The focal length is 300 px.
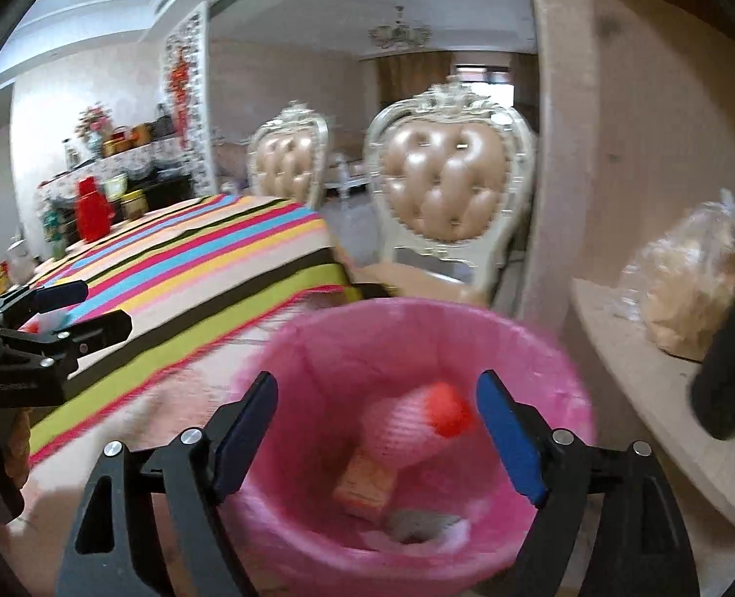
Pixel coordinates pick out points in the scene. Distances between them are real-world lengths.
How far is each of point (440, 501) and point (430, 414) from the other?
10.5cm

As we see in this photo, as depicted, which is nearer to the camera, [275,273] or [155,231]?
[275,273]

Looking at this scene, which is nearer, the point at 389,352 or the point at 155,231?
the point at 389,352

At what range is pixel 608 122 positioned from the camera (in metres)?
0.177

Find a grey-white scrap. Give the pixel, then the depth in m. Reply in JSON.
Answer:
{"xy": [418, 522], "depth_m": 0.232}

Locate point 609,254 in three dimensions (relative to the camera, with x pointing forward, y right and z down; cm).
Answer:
(23.2, 24.7, -4.6)

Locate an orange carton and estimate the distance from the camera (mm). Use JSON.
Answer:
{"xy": [365, 479], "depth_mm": 269}

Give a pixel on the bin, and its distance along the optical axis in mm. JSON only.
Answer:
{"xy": [325, 346], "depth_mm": 249}

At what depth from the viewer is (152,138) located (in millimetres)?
2004

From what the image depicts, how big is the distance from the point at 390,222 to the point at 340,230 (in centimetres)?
210.2

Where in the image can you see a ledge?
(639, 366)

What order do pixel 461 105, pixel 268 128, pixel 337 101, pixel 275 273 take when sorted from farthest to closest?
pixel 337 101
pixel 268 128
pixel 461 105
pixel 275 273

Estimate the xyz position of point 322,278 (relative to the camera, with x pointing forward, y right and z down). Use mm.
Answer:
(348, -52, -23)

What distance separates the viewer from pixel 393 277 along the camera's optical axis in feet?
2.962

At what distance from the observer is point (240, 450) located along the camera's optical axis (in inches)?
2.84

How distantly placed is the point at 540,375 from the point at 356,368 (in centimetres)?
16.0

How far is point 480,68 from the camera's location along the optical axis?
362.3cm

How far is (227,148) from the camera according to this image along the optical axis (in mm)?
2926

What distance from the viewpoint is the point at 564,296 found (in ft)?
0.948

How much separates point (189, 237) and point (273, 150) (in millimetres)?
925

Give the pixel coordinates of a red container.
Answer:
(91, 215)

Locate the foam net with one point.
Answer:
(418, 420)

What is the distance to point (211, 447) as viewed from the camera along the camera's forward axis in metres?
0.064
